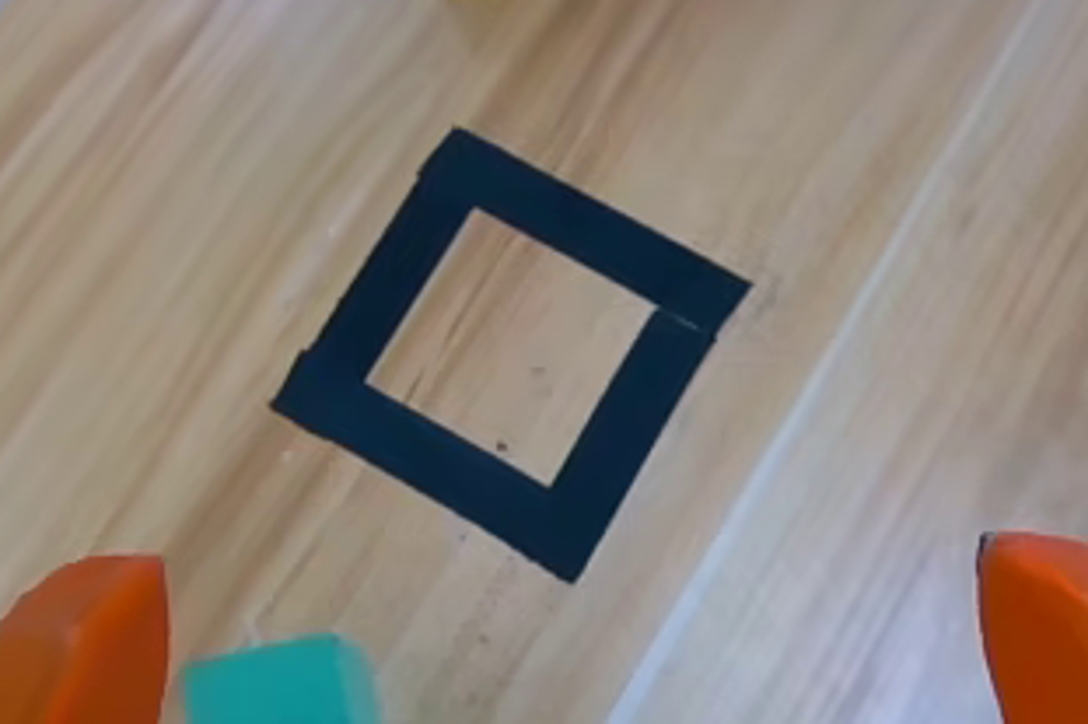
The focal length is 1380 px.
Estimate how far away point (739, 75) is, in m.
0.410
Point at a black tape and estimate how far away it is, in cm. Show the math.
Position in the image: (550, 522)
Edge pixels: (366, 262), (659, 433)
Span in the image = sqrt((659 - 366)^2 + (433 - 262)^2) = 339 px
Actual span: about 10.1 cm
Distance = focal length * actual span / span in the image = 1380 * 10.1 / 339 = 41.1 cm
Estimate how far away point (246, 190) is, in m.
0.418
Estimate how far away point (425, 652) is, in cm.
38.1
